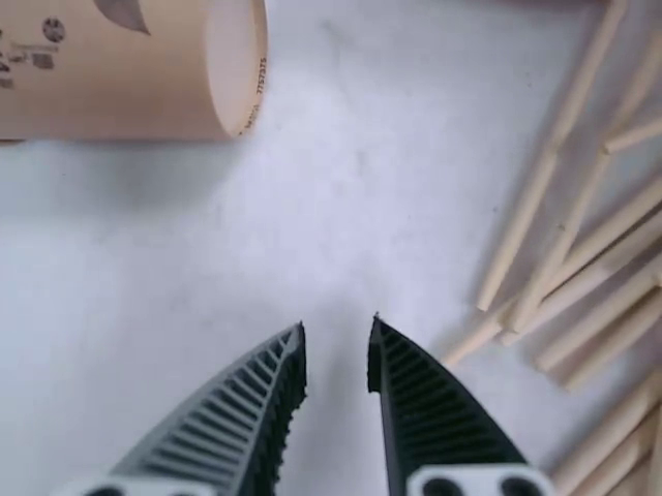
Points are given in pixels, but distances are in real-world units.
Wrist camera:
Distance between the spot at pixel <300, 97> and the spot at pixel <635, 396> please
Roughly 5.5in.
I'm checking: the spot at pixel <597, 414> further than 10in from the camera?
No.
distance camera the spot at pixel <635, 396>
Roughly 5.1in.
Quick one: the spot at pixel <300, 128> or the spot at pixel <7, 39>, which is farther out from the camera?
The spot at pixel <300, 128>.
camera to the spot at pixel <209, 295> distance pls
Roughly 6.5in.
The spot at pixel <300, 97> — depth?
Roughly 6.6in.
Depth to the spot at pixel <22, 37>, please.
Roughly 4.3in.
